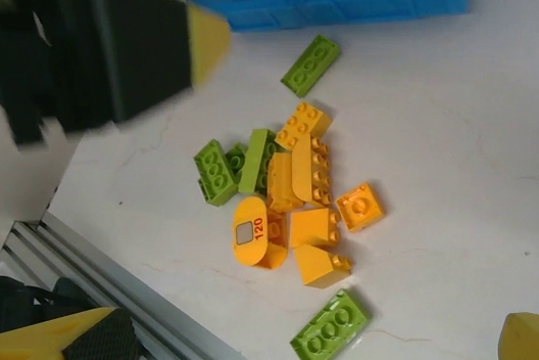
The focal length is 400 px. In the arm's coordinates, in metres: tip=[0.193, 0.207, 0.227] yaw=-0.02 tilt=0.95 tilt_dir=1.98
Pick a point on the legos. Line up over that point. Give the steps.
Legos: pixel (286, 186)
Going straight down, the gripper lands at: (475, 338)
Offset right in the image ~ -0.136 m
Offset up in the image ~ 0.124 m
Image right, in the arm's axes = (cos(yaw), sin(yaw)) = (cos(-0.02), sin(-0.02)) = (1.000, -0.020)
Image up, in the arm's axes = (-sin(yaw), cos(yaw)) = (0.020, 1.000)
Move = offset right * image right + offset up * image up = -0.136 * (1.000, -0.020) + 0.124 * (0.020, 1.000) = (-0.134, 0.127) m
Goal = tip + move = (0.193, 0.207) + (-0.134, 0.127) = (0.059, 0.334) m
Length of the move = sqrt((-0.134)**2 + 0.127**2) = 0.185 m
Lined up before moving (within 0.02 m)? 0.185 >= 0.02, so no
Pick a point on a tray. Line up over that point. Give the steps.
Tray: pixel (322, 6)
Going straight down, the gripper lands at: (475, 338)
Offset right in the image ~ -0.087 m
Offset up in the image ~ 0.285 m
Image right, in the arm's axes = (cos(yaw), sin(yaw)) = (cos(-0.02), sin(-0.02)) = (1.000, -0.020)
Image up, in the arm's axes = (-sin(yaw), cos(yaw)) = (0.020, 1.000)
Move = offset right * image right + offset up * image up = -0.087 * (1.000, -0.020) + 0.285 * (0.020, 1.000) = (-0.081, 0.287) m
Goal = tip + move = (0.193, 0.207) + (-0.081, 0.287) = (0.112, 0.494) m
Length of the move = sqrt((-0.081)**2 + 0.287**2) = 0.298 m
Lined up before moving (within 0.02 m)? 0.298 >= 0.02, so no
